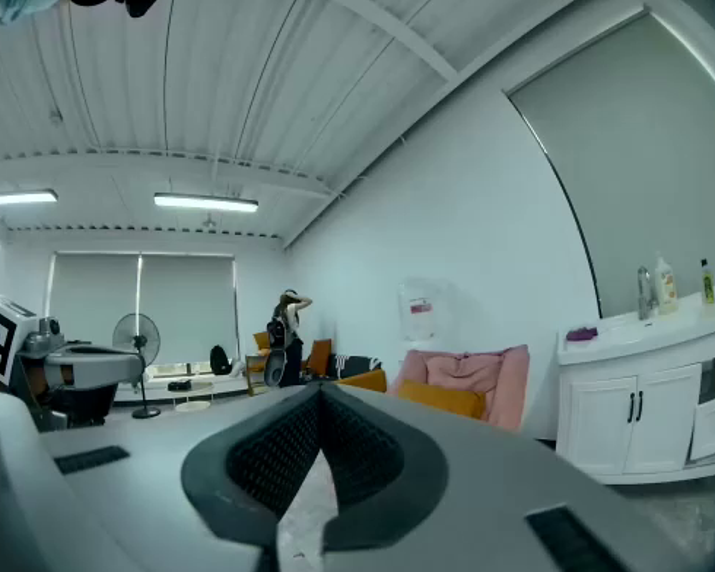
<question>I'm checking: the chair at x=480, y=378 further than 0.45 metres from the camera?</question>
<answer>Yes</answer>
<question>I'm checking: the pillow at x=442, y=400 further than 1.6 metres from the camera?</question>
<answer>No</answer>
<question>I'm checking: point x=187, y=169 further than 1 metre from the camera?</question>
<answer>Yes</answer>
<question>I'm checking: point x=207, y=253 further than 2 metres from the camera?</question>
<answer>Yes</answer>
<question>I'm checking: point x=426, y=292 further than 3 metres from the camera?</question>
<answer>No</answer>
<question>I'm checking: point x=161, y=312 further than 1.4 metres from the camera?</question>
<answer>Yes</answer>
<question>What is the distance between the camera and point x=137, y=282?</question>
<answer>2.58 metres from the camera.</answer>
